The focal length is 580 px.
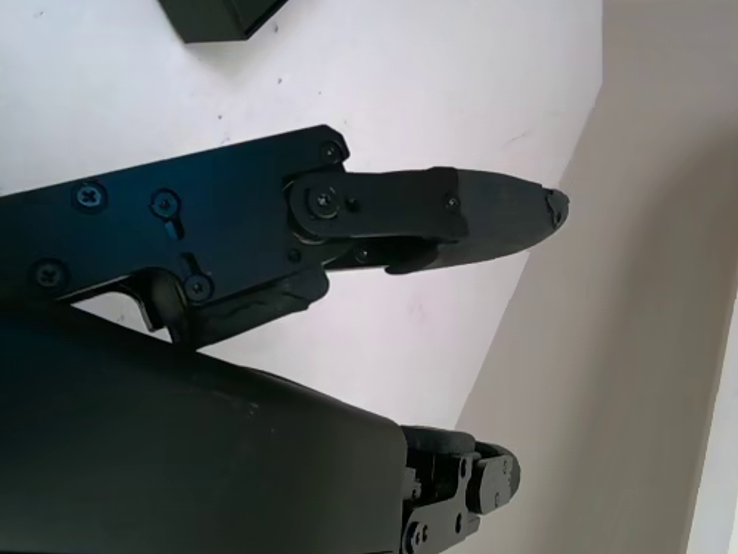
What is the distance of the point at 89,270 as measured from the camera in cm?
7.1

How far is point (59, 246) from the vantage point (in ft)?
0.227

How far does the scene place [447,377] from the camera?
0.566m

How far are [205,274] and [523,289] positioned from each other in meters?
0.672

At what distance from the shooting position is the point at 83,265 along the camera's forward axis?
0.070 m

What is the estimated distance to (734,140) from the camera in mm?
778

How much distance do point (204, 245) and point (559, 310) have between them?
66.3 cm

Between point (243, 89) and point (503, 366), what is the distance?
18.92 inches

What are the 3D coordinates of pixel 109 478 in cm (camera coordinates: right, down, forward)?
(-2.6, 2.0, 5.7)

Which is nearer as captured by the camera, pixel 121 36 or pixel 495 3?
pixel 121 36

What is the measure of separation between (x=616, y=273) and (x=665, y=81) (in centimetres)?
36.0

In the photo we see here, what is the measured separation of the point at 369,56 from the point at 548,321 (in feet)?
1.420

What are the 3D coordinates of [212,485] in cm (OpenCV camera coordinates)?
(-1.8, 2.4, 6.6)

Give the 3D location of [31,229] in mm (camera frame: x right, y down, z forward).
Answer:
(-40, -6, 68)

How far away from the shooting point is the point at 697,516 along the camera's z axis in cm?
44.6

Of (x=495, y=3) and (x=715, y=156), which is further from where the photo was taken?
(x=715, y=156)

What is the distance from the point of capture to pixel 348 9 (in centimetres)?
33.2

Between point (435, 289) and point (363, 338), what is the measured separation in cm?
11.4

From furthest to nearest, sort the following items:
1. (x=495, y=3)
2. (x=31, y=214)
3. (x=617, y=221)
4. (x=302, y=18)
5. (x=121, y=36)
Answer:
(x=617, y=221), (x=495, y=3), (x=302, y=18), (x=121, y=36), (x=31, y=214)

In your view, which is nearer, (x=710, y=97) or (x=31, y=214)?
(x=31, y=214)

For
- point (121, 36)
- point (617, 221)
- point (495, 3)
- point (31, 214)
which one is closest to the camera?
point (31, 214)

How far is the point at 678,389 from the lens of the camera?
23.98 inches

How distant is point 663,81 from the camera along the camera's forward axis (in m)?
0.868
